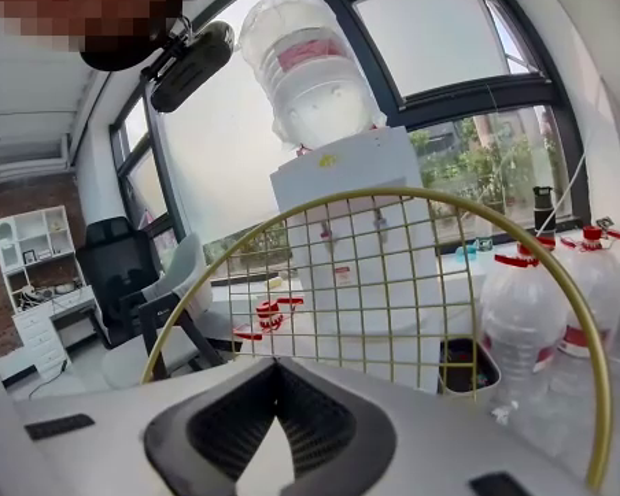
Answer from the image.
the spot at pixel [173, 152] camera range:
56.7 inches
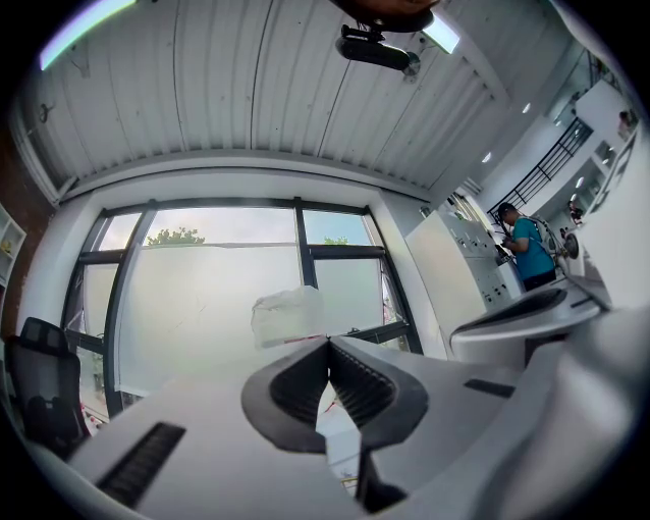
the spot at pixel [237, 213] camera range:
55.4 inches
